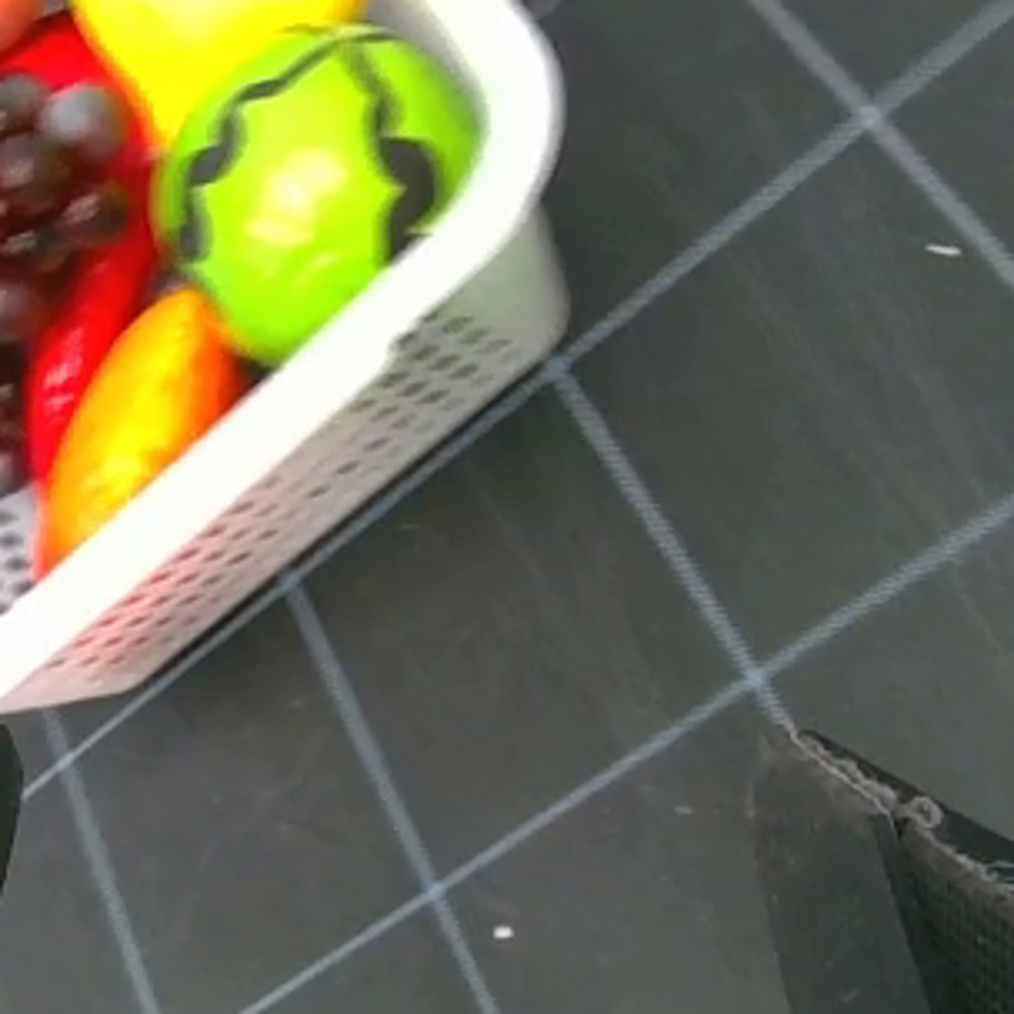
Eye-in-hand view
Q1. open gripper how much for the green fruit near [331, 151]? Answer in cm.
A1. approximately 7.3 centimetres

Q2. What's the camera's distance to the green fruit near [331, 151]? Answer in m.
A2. approximately 0.281 metres

